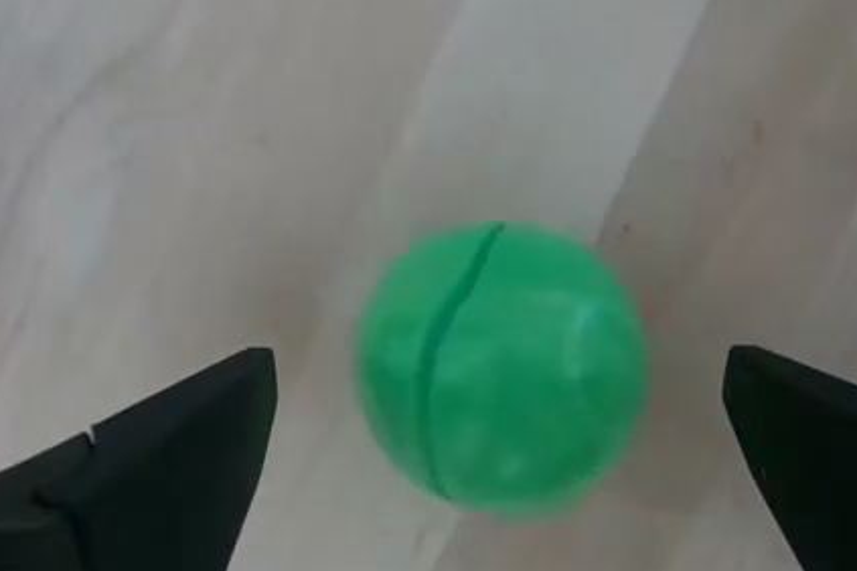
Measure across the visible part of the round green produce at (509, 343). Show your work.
Actual span ~ 4.4 cm
Edges: (443, 497), (557, 232)
Apparent span = sqrt((557 - 443)**2 + (497 - 232)**2) = 288 px
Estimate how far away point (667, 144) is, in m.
0.131
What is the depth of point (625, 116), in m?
0.131
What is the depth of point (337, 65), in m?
0.128
